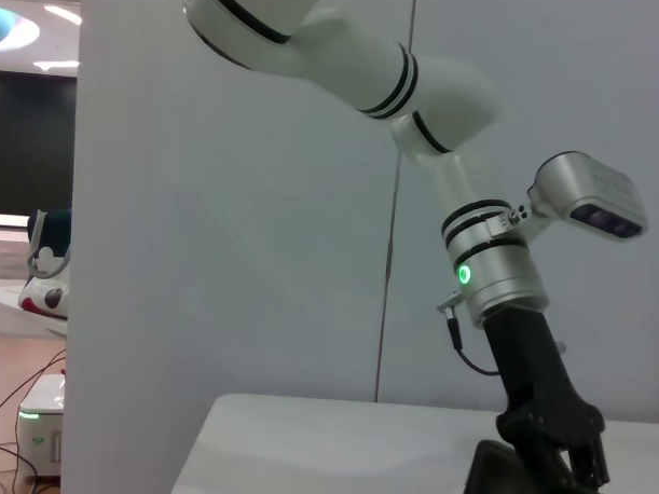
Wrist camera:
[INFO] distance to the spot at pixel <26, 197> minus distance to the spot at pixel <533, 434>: 4.619 m
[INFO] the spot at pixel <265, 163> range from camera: 0.743 m
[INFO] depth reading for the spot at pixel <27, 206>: 5.063 m
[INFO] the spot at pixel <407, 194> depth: 0.753 m
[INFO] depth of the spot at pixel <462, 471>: 0.624 m
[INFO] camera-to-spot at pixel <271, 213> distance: 0.753 m
